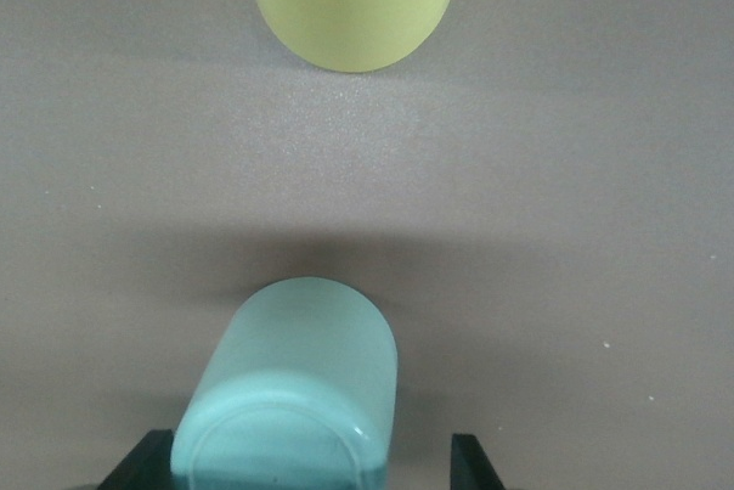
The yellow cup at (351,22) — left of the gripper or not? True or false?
false

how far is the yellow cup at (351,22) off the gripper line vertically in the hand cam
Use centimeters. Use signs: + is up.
+13.7

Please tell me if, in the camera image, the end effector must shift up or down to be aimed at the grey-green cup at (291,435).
up

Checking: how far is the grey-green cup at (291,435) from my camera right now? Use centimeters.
11.5

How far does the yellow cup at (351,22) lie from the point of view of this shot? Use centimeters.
14.0

